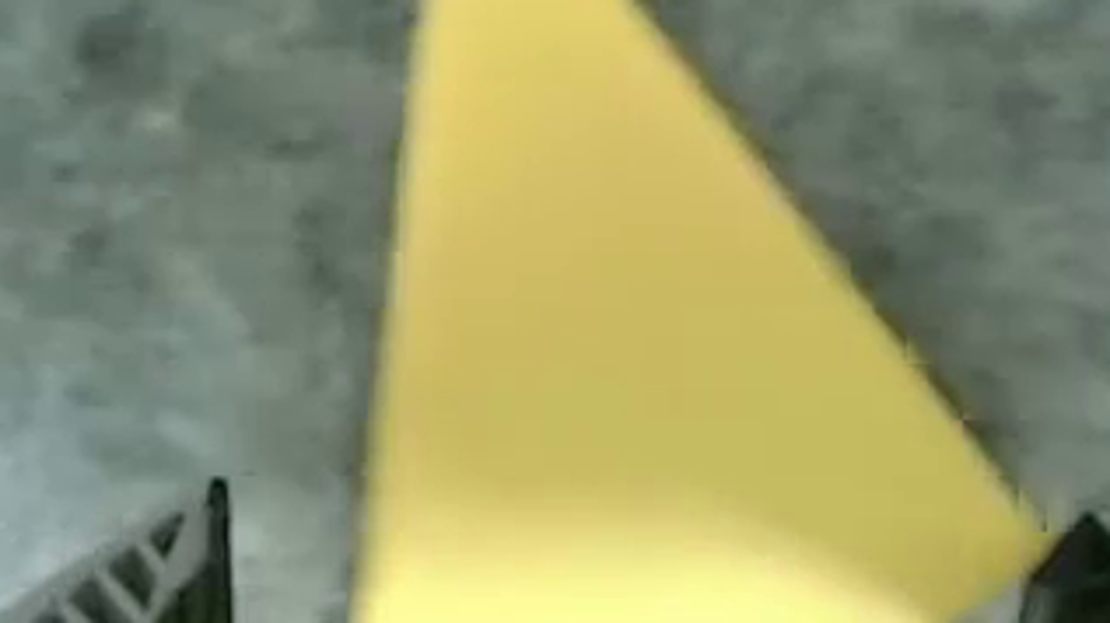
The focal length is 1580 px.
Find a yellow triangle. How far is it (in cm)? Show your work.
Position in the image: (677, 498)
Edge pixels: (380, 388), (976, 450)
Size in the image = sqrt((976 - 380)^2 + (450 - 388)^2) = 599 px
True size: about 4.5 cm
Depth = focal length * true size / size in the image = 1580 * 4.5 / 599 = 11.9 cm
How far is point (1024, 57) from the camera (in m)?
0.115
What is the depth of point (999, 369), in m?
0.123
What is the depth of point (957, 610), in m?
0.119
